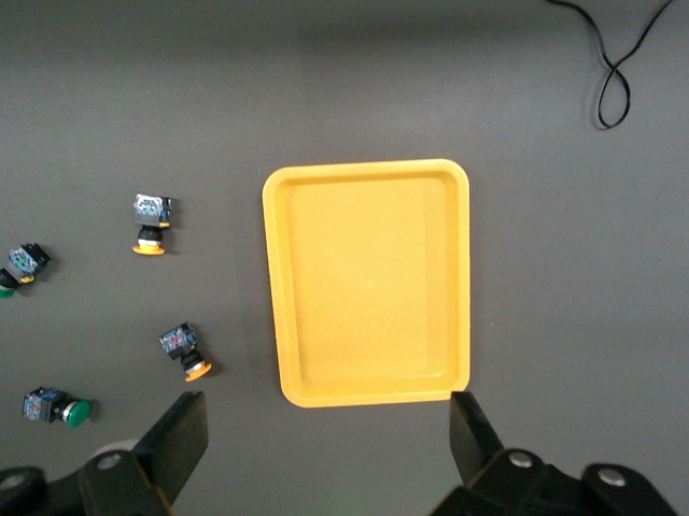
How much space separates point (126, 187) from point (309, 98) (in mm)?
277

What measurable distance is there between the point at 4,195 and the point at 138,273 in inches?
8.17

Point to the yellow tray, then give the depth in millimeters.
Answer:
(368, 283), 584 millimeters

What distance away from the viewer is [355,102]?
1.780 feet

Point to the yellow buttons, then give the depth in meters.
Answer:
(151,225), 0.547 meters

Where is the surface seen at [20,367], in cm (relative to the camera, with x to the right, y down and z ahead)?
(-48.8, 16.1, 61.6)

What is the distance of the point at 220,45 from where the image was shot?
532mm

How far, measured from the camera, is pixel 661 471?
639 millimetres

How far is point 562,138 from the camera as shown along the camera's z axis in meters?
0.549

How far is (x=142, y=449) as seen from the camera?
0.381 feet

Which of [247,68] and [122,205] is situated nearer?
[247,68]

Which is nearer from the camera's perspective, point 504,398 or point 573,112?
point 573,112

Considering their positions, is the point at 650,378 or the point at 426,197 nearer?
the point at 426,197

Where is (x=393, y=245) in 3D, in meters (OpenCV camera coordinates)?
(0.063, -0.019, 0.574)

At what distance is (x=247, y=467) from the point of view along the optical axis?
64.3cm

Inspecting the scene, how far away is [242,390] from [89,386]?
231 mm

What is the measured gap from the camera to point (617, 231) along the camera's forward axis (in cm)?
57.1

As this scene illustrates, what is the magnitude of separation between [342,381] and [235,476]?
0.774 feet

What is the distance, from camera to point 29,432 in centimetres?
63.5
